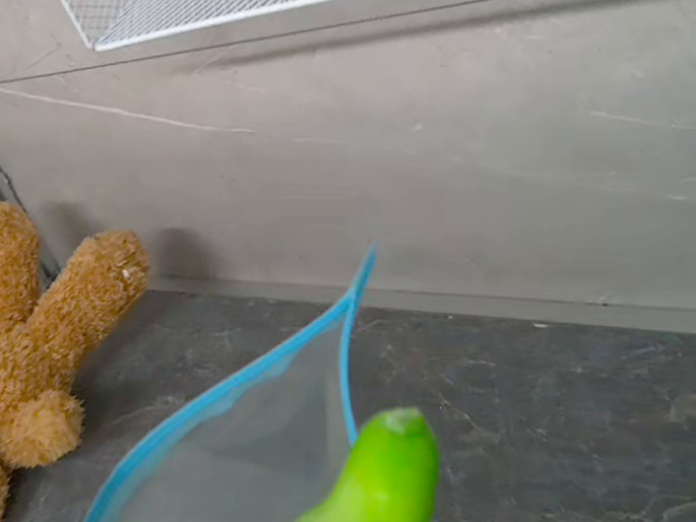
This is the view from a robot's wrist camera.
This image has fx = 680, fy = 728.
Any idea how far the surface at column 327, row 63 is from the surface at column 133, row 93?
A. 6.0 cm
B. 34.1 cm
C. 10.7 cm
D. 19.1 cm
D. 19.1 cm
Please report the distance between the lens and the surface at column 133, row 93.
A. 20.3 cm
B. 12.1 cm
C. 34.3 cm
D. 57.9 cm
D. 57.9 cm
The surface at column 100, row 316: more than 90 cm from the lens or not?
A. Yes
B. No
B. No
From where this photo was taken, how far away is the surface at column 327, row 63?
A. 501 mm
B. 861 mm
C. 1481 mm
A. 501 mm
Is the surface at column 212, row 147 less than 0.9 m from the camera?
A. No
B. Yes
B. Yes
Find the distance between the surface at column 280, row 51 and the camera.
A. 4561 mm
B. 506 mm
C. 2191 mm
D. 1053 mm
B. 506 mm
